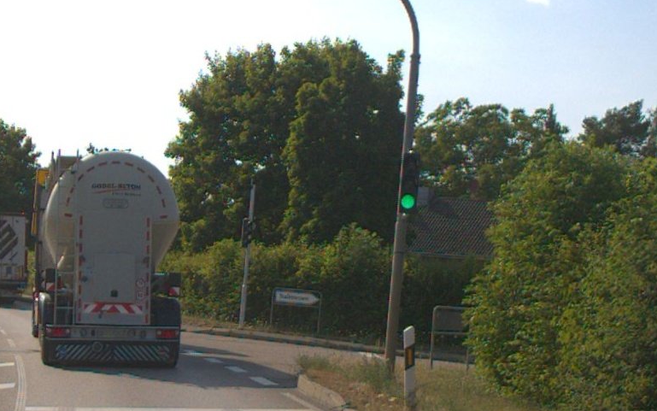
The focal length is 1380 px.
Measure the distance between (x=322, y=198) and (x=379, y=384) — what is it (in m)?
32.2

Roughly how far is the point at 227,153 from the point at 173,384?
34986 mm

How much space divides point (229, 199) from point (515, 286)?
3302cm

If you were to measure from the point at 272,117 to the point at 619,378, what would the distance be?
1506 inches

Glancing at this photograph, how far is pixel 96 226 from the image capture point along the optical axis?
959 inches

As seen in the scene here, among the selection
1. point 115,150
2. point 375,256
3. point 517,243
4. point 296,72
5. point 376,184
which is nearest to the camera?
point 517,243

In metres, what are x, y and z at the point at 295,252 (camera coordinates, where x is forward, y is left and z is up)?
(45.59, 1.09, -1.48)

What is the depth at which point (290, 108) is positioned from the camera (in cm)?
5322

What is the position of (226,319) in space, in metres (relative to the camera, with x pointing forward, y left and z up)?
(45.55, 3.37, -3.61)

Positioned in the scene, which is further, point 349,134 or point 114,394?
point 349,134

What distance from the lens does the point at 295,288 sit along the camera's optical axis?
43807 millimetres

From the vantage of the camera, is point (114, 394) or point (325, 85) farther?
point (325, 85)

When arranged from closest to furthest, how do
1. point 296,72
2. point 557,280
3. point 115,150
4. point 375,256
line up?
point 557,280 < point 115,150 < point 375,256 < point 296,72

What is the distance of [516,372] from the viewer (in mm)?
19724

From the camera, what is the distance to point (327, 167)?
48763mm

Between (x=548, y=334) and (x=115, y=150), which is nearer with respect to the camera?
(x=548, y=334)

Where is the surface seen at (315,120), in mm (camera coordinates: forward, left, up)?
(48111, 457, 2776)

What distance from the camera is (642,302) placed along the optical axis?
51.6 feet

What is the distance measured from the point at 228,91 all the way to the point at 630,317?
42168 millimetres

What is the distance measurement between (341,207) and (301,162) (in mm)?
2574

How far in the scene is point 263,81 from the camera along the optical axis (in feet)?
183

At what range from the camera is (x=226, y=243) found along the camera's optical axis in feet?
156

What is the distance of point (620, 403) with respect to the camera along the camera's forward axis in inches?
587
